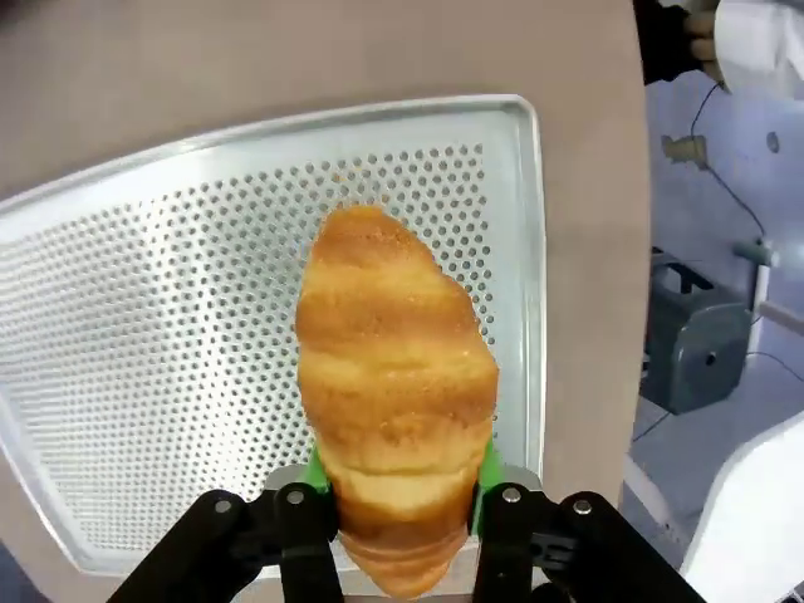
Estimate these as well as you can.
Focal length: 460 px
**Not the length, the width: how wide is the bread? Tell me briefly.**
Around 0.049 m across.

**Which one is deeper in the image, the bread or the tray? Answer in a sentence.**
The tray is deeper.

